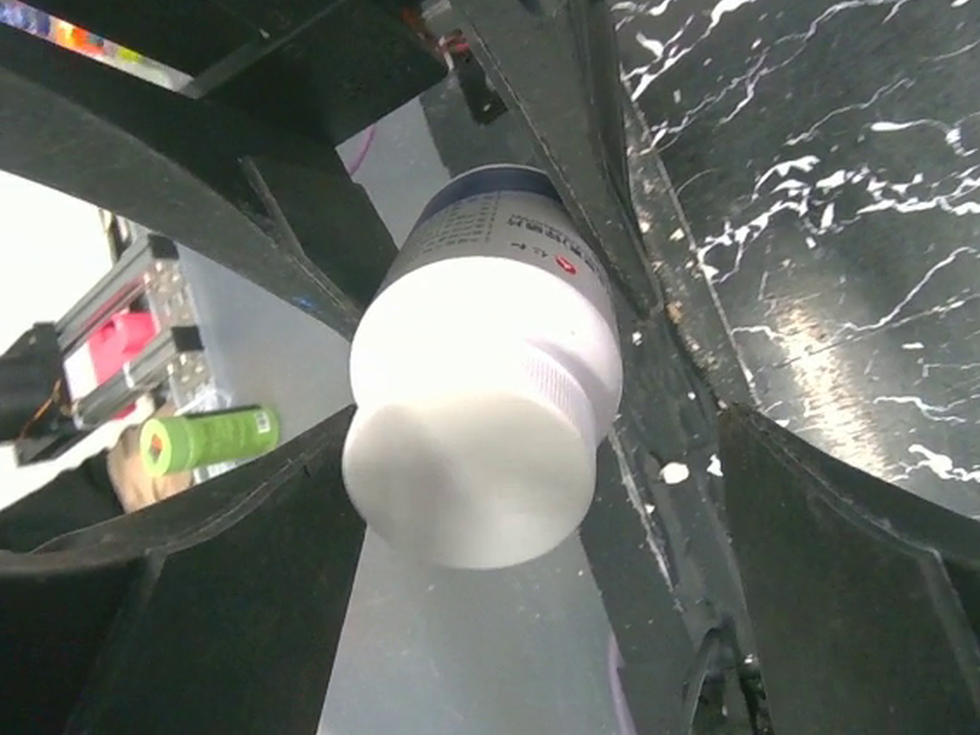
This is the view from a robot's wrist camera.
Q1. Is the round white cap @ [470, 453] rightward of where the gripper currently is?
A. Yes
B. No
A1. B

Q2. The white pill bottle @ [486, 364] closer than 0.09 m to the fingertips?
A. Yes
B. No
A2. A

